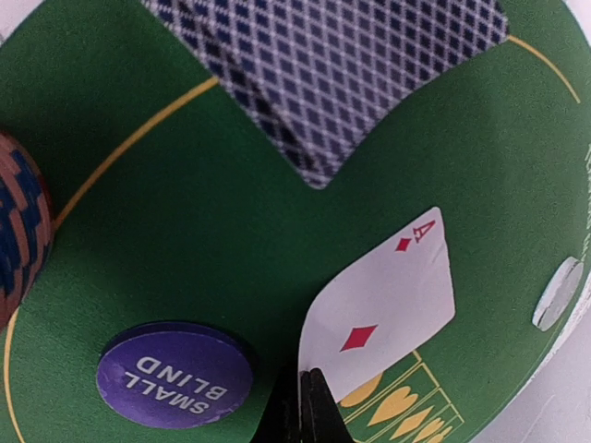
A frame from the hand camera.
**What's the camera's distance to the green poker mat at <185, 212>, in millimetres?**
Maybe 64 millimetres.

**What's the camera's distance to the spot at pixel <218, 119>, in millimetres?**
Maybe 60 millimetres.

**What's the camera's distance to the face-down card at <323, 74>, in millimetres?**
Maybe 51 millimetres.

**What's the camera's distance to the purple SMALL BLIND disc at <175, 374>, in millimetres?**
Maybe 75 millimetres.

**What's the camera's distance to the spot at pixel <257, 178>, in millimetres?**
Maybe 67 millimetres.

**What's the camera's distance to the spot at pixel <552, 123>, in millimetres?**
Maybe 102 millimetres.

